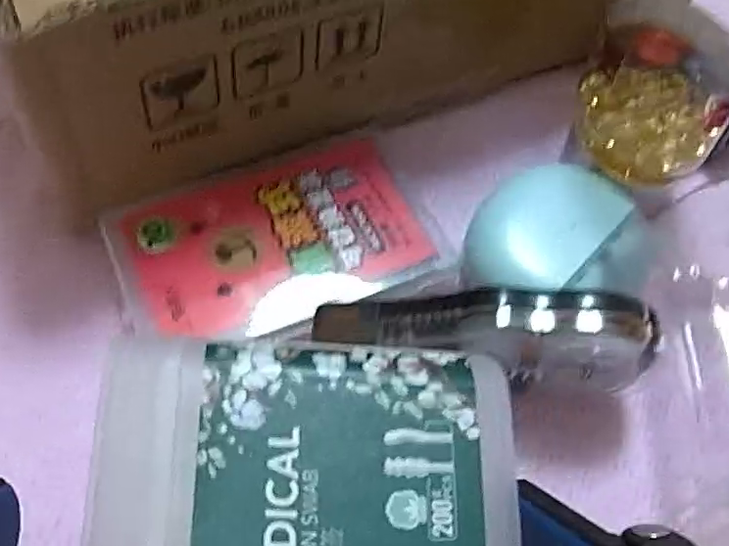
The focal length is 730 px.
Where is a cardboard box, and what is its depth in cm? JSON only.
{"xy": [364, 48], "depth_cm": 18.7}
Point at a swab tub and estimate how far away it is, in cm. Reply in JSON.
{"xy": [305, 498], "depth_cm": 12.7}
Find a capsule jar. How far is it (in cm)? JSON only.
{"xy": [672, 77], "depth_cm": 15.7}
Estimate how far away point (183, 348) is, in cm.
14.0
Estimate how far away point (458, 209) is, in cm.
20.8
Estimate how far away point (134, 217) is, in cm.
19.7
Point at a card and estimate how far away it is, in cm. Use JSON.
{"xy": [275, 244], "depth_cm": 19.2}
